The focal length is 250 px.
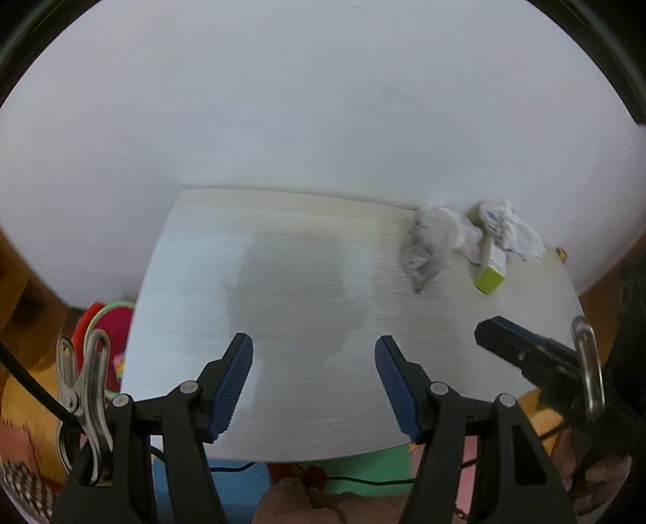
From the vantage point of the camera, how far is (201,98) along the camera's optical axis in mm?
246

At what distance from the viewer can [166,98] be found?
23.0 cm

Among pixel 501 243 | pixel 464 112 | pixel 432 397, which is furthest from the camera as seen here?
pixel 501 243

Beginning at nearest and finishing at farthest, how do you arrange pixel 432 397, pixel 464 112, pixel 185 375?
pixel 432 397 → pixel 185 375 → pixel 464 112

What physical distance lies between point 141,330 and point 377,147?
0.420 m

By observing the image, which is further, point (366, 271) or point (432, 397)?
point (366, 271)

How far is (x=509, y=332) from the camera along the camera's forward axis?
125 mm

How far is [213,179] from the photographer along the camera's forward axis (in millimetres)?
365

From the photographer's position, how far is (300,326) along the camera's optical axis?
29.2 cm

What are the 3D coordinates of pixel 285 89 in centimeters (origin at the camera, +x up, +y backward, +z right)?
(24.2, -25.8, -4.3)

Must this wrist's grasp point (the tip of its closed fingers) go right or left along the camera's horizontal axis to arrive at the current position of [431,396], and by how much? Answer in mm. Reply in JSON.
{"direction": "right", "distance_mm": 38}

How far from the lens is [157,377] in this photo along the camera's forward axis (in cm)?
21.9

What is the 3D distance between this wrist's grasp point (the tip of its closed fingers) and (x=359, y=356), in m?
0.175

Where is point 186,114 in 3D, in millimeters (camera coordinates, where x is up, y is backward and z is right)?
(226, -260, -186)

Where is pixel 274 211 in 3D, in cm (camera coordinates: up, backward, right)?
(10.1, -38.4, -6.9)

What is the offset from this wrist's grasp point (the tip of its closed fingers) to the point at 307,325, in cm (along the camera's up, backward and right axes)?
(-2.7, -16.4, -1.3)

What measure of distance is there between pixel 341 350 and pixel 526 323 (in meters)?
0.406

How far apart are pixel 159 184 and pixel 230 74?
0.230 meters

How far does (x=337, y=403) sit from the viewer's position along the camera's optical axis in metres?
0.249

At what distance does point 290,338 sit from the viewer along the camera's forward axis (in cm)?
28.2

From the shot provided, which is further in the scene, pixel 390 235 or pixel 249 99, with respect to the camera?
pixel 390 235

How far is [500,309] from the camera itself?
37.0cm

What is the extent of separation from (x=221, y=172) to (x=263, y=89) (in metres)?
0.155

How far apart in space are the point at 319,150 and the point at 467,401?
1.198ft

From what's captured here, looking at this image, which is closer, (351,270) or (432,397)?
(432,397)

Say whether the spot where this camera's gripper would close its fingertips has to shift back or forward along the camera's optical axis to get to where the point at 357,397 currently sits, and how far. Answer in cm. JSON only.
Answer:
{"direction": "forward", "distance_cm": 12.6}

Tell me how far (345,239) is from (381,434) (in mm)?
280
